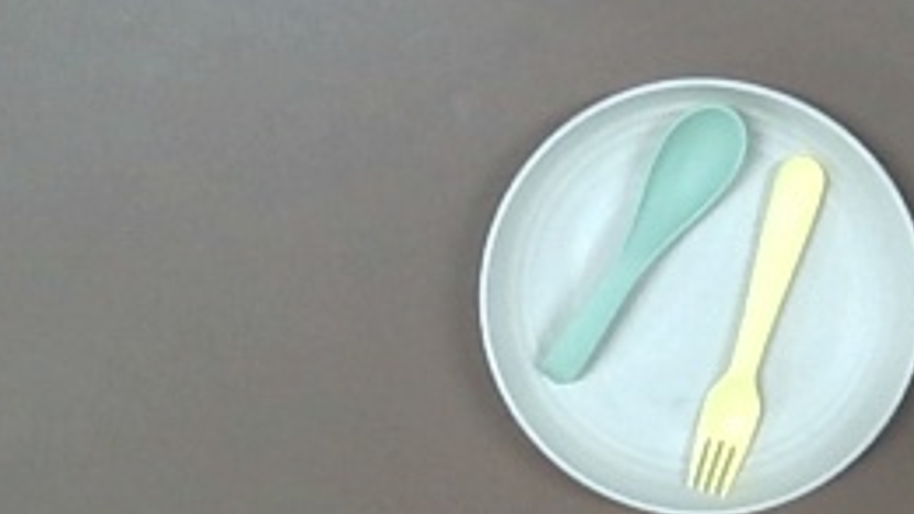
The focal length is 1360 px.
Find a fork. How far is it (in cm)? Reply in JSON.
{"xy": [800, 187], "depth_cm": 61.0}
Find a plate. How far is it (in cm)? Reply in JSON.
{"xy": [852, 326], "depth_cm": 62.4}
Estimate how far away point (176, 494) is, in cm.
65.1
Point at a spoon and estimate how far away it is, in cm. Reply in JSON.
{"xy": [698, 162], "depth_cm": 60.7}
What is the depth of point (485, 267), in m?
0.608
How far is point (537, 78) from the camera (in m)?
0.619
